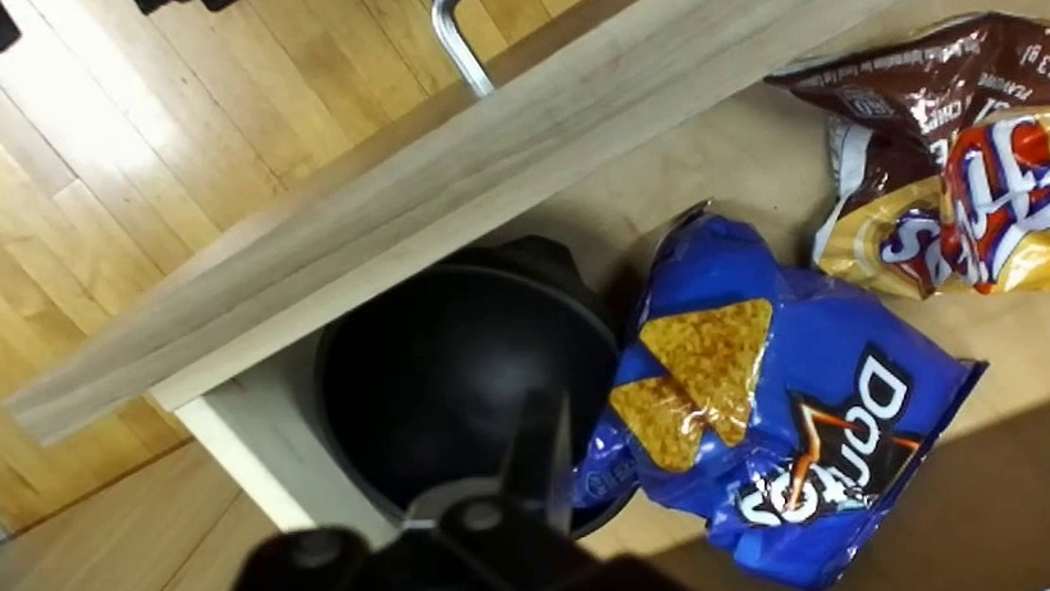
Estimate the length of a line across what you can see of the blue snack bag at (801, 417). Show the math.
Real size ≈ 9.9 cm
Opposite edges: (623, 351), (920, 462)
Size in pixels = √((920 - 623)² + (462 - 351)²) = 317 px
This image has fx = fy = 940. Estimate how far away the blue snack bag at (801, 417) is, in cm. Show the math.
Depth = focal length × real size / size in pixels = 940 × 9.9 / 317 = 29.4 cm
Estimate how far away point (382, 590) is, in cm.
11.1
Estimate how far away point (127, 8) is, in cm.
104.7
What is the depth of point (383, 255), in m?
0.26
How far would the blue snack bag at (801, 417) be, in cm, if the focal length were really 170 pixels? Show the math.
Depth = focal length × real size / size in pixels = 170 × 9.9 / 317 = 5.3 cm
